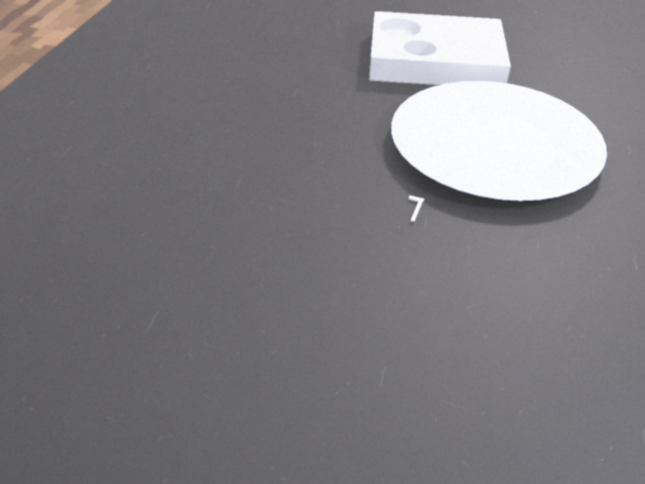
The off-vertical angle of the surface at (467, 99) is 75°.
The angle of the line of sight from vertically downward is 48°.
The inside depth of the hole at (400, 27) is 1 cm.
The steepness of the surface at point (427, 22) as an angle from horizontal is 0°.
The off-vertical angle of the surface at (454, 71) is 0°.
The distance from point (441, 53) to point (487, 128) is 12 cm.
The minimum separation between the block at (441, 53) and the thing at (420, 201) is 21 cm.
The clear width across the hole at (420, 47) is 4 cm.
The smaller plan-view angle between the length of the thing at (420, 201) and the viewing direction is 19°.
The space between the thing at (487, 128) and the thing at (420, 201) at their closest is 2 cm.
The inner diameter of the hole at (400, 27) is 5 cm.
